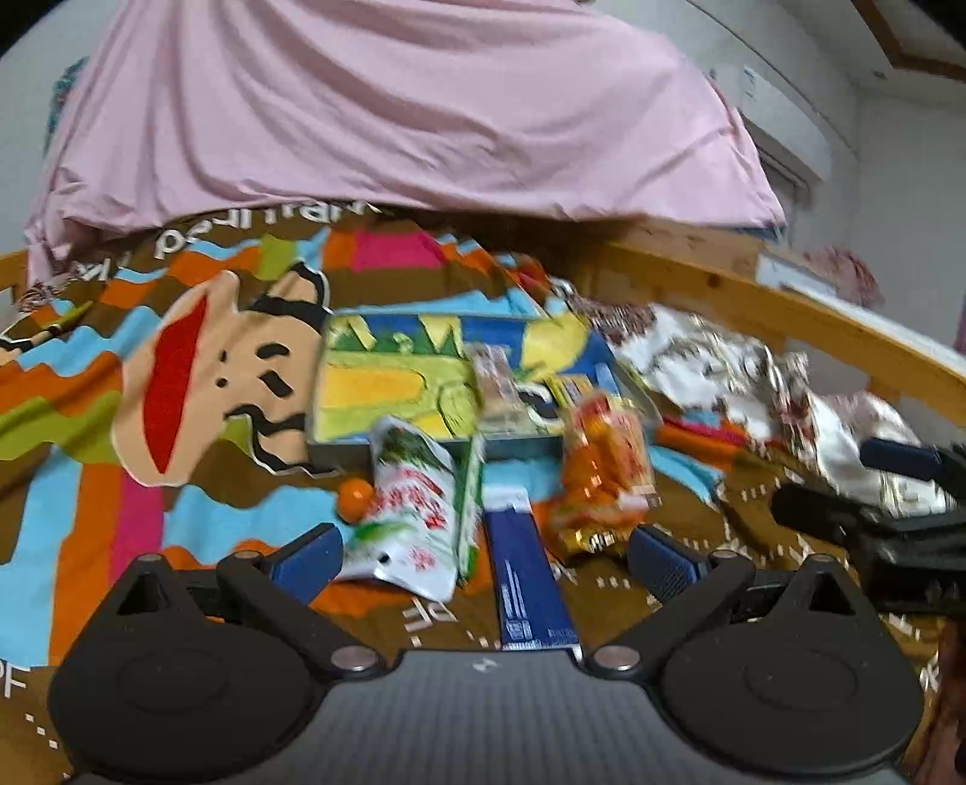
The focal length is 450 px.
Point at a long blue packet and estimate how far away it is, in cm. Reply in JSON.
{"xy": [525, 580], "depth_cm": 27.3}
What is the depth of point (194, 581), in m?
0.079
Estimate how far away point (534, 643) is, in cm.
22.7
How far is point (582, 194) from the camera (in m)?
0.737
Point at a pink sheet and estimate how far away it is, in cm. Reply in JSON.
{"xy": [392, 102], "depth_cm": 62.8}
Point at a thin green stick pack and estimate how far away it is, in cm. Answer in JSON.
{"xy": [470, 502], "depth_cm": 32.1}
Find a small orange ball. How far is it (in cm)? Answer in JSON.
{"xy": [354, 498], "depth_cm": 31.4}
